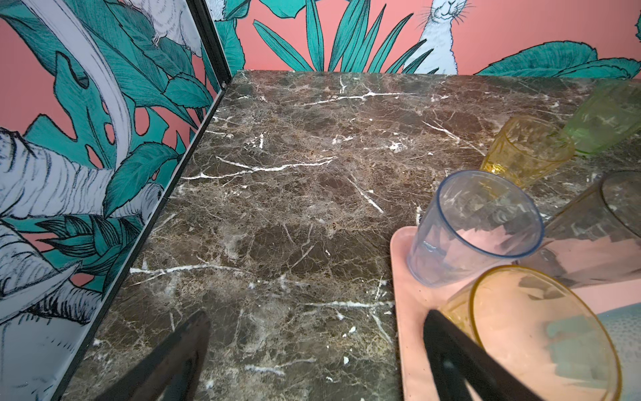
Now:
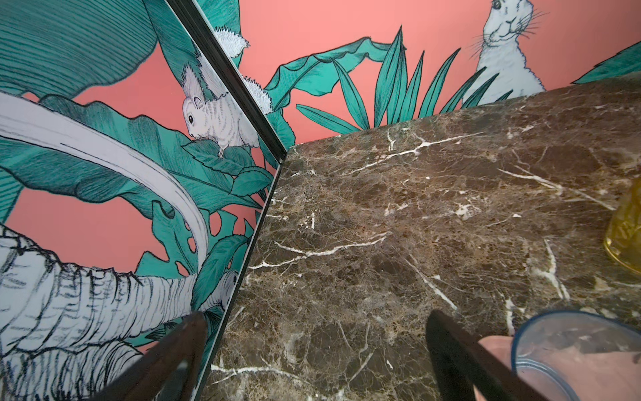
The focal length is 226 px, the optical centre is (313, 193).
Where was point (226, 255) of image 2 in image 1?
[151, 163]
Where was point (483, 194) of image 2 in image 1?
[410, 137]
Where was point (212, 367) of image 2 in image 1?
[132, 270]
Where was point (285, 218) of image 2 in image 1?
[230, 135]
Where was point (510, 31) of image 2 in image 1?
[449, 12]
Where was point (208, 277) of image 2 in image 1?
[127, 181]
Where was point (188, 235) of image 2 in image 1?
[105, 120]
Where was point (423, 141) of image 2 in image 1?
[369, 91]
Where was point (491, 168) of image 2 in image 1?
[418, 120]
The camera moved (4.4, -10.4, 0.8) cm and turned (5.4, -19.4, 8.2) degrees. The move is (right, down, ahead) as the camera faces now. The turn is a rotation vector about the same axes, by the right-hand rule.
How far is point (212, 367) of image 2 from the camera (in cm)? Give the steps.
Same point in image 1: (132, 270)
Lens distortion: small, but non-square pixels can throw off triangulation
Estimated depth ≈ 37.6 cm
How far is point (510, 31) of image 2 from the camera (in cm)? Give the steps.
Same point in image 1: (449, 12)
Lens distortion: small, but non-square pixels can throw off triangulation
Estimated depth ≈ 38.7 cm
